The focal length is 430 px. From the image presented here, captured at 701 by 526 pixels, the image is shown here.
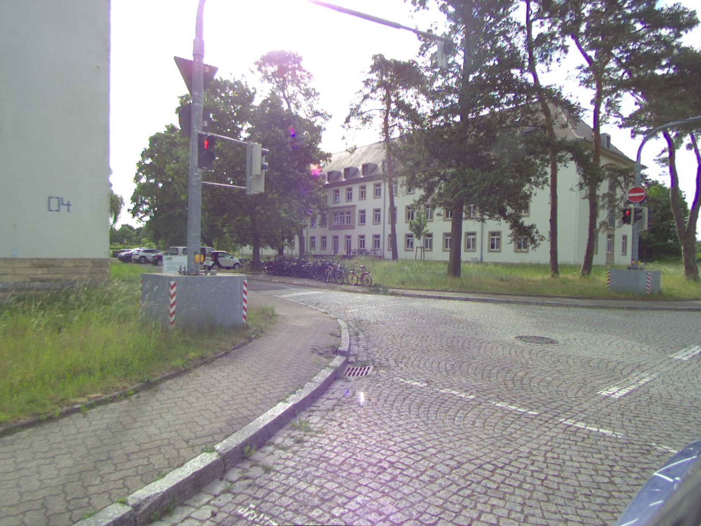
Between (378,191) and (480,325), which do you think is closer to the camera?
(480,325)

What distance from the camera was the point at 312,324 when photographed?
891 cm

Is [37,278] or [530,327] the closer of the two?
[530,327]

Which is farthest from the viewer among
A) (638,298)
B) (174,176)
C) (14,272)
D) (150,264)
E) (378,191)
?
(378,191)

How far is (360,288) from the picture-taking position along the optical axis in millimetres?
18707

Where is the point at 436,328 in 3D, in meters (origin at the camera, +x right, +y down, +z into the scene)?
(1.76, 1.30, 9.16)

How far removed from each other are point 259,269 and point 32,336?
2435cm

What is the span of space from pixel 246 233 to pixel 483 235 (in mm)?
29075

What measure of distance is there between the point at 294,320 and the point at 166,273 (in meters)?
3.10

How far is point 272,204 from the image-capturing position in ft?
103

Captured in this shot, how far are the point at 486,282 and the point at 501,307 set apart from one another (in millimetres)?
6379

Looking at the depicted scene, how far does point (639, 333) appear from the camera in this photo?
8.88 meters

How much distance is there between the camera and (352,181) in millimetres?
64270

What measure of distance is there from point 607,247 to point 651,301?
112 ft

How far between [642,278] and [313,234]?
186 ft

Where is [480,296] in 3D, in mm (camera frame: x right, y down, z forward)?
(4611, 1134, 15937)

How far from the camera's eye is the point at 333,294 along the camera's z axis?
1569cm

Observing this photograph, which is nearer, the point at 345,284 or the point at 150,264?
the point at 345,284

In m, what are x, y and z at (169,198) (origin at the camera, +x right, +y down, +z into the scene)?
(-19.99, -6.87, 46.70)

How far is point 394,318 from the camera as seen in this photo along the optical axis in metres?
10.9

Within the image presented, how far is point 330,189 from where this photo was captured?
68.3 meters

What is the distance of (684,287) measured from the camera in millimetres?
19831

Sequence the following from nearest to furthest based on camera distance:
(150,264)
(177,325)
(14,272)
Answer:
(177,325) → (14,272) → (150,264)
